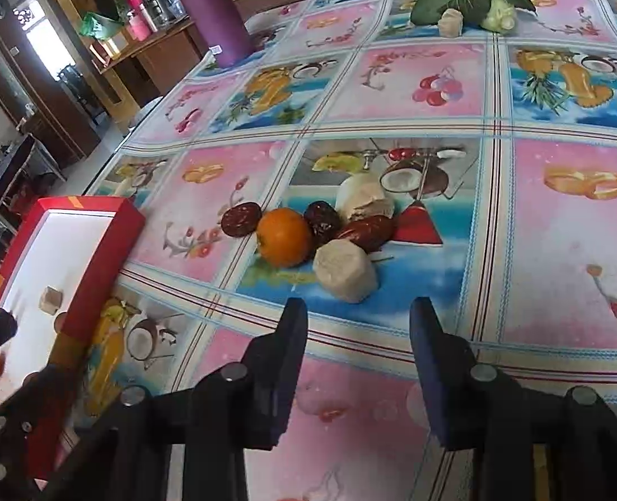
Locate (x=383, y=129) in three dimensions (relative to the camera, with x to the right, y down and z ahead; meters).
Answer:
(0.052, -0.085, 0.227)

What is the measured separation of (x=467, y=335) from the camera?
0.13 m

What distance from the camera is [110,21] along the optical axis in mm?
1378

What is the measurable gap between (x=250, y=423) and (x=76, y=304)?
0.729 feet

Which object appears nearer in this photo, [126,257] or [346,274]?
[346,274]

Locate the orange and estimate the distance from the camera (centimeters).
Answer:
(283, 235), 17.2 centimeters

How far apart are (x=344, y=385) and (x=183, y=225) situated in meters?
0.18

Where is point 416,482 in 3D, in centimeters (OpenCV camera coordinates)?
(3.8, 9.3, 10.8)

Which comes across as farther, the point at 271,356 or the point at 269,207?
the point at 269,207

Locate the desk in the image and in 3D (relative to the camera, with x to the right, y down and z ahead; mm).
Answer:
(584, 246), at (131, 1, 126)

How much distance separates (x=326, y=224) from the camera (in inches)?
7.13

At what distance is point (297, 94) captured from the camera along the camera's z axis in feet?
1.00

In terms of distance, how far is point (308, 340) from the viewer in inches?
6.43

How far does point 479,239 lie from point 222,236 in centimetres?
16.2

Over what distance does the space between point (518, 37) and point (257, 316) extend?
1.091 ft

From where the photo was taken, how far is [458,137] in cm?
19.4

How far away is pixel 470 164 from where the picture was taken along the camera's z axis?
18.0 centimetres

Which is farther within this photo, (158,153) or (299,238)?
(158,153)

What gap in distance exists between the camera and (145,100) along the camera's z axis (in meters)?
1.89
